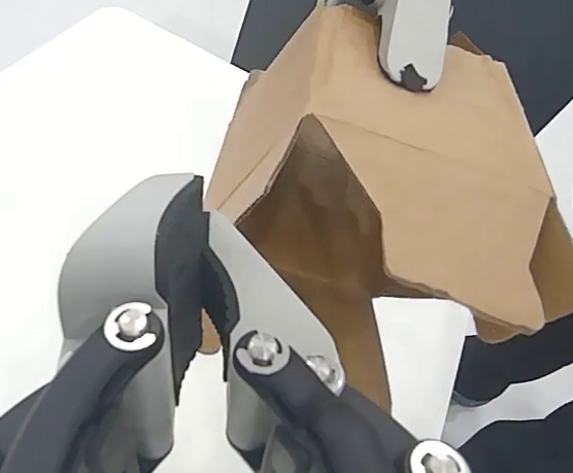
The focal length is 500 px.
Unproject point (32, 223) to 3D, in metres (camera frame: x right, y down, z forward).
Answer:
(-0.243, -0.012, 0.441)

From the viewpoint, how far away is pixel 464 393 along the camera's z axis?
124.0cm

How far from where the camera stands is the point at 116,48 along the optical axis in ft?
2.019

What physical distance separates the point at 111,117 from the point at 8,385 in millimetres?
319

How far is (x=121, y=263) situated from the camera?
3.98 inches

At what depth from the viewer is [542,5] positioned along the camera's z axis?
98.5 cm

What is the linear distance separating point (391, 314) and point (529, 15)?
0.784 m

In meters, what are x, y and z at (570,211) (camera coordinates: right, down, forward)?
(1.007, -0.090, 1.924)

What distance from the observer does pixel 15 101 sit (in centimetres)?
51.2

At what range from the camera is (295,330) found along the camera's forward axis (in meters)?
0.103

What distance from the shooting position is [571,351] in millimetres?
943

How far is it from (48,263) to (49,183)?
94mm

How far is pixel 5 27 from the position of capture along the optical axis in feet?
4.882

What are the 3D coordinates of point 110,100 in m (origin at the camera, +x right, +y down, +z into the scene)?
(-0.209, -0.164, 0.562)

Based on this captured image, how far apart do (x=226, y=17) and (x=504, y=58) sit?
1.216 m

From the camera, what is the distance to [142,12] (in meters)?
1.768
